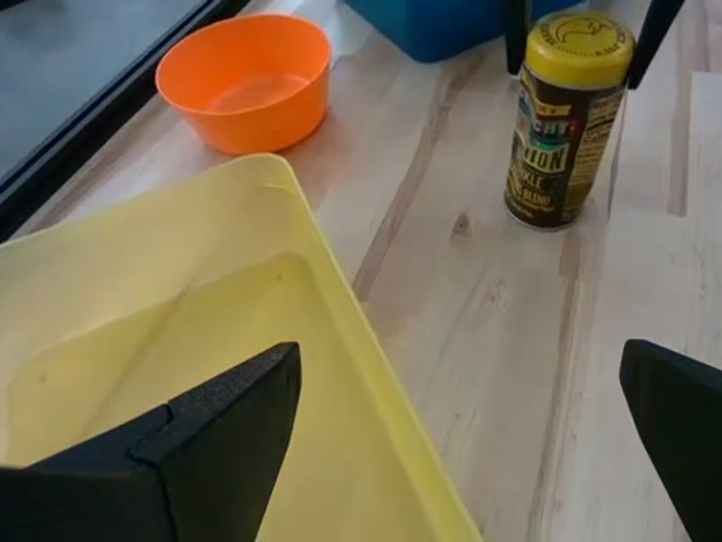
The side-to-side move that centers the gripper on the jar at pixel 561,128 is 0.058 m to the right.
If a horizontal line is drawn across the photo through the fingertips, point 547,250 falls above it.
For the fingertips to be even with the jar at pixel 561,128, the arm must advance 0.146 m.
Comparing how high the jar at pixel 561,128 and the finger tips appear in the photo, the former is higher.
